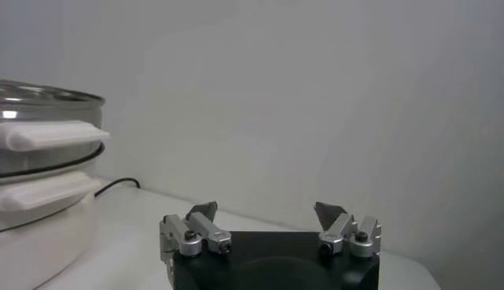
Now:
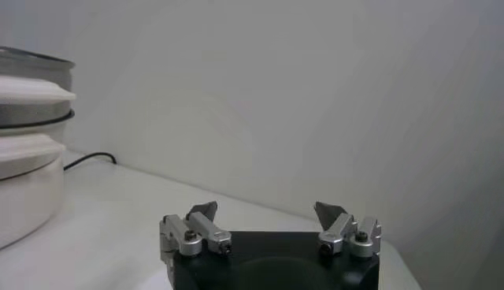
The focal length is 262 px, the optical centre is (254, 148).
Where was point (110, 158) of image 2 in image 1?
[135, 183]
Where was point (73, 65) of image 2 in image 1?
[103, 102]
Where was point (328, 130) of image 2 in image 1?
[351, 146]
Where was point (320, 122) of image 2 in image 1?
[343, 138]
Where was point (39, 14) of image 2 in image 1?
[67, 50]
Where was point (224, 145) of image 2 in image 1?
[245, 165]
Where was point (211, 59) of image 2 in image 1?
[229, 82]
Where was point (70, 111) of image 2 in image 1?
[101, 144]
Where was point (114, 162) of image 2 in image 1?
[138, 187]
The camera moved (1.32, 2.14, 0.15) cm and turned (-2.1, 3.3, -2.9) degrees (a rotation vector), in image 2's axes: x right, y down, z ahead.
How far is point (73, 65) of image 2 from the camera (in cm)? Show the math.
Match in image 1: (103, 102)
Lens distortion: small
Without the rotation = (103, 102) rotated by (2.1, -3.3, 2.9) degrees = (84, 82)
Parallax in y = 82 - 65 = 17 px
Pixels from centre = 82 - 148 = -66 px
Depth = (focal length * move down - pixels from centre * move ahead) / parallax = (262 * 2.14 - (-66) * 0.15) / 17 = (560.68 - (-9.9)) / 17 = 570.58 / 17 = 33.6 cm
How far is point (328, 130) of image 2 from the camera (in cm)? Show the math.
Match in image 1: (351, 146)
Lens distortion: small
Without the rotation = (351, 146) rotated by (2.1, -3.3, 2.9) degrees = (334, 141)
Parallax in y = 141 - 130 = 11 px
Pixels from centre = 141 - 148 = -7 px
Depth = (focal length * move down - pixels from centre * move ahead) / parallax = (262 * 2.14 - (-7) * 0.15) / 11 = (560.68 - (-1.05)) / 11 = 561.73 / 11 = 51.1 cm
